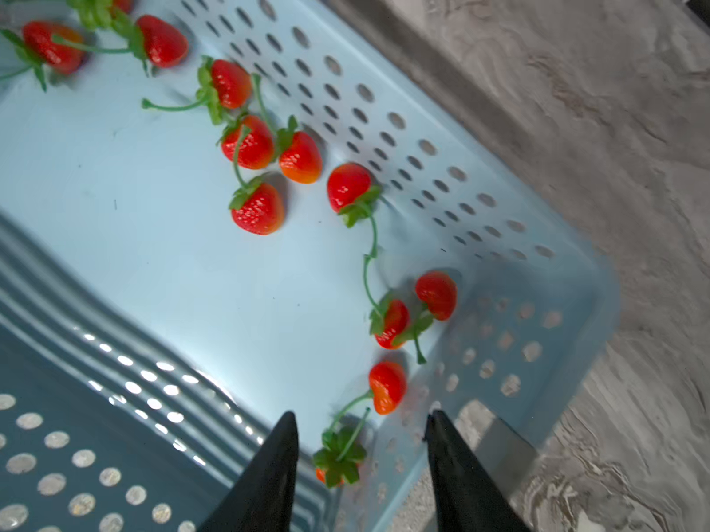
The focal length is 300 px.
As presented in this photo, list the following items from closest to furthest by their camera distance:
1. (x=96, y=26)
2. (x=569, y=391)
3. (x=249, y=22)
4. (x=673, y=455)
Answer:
(x=569, y=391)
(x=249, y=22)
(x=96, y=26)
(x=673, y=455)

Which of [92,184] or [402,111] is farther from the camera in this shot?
[92,184]

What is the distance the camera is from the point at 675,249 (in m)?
0.197

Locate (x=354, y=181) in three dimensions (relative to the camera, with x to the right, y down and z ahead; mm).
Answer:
(0, -43, 163)

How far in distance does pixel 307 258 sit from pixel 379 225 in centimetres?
4.6

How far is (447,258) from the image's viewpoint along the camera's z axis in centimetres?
18.3

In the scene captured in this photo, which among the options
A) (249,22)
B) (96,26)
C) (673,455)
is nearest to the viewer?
(249,22)

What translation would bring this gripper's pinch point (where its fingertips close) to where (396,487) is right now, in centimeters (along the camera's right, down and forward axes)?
(1.4, 4.4, 3.9)

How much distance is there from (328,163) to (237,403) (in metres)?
0.139

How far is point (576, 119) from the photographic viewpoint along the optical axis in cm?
19.2

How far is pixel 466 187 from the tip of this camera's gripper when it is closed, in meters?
0.091

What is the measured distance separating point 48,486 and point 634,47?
401mm

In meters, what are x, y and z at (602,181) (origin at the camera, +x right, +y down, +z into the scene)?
(0.168, -0.053, 0.193)

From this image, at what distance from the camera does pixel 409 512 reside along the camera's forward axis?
0.183 metres

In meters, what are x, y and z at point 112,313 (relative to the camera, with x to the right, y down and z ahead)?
(-0.132, 0.024, 0.169)

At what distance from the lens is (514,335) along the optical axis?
0.129 m

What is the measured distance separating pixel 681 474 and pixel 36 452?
37.5 cm

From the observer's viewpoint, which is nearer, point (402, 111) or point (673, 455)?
point (402, 111)

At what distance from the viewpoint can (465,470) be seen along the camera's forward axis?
69 mm

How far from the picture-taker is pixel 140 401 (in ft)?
0.560

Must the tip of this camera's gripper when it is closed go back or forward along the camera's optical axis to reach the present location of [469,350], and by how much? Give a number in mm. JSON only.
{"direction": "forward", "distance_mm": 54}

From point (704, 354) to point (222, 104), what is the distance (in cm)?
34.7

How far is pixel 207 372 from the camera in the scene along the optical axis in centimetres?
17.3

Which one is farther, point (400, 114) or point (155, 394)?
point (155, 394)

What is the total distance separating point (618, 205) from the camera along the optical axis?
19.4 centimetres

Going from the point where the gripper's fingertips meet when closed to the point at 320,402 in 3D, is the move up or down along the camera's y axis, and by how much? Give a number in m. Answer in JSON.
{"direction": "down", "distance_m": 0.025}
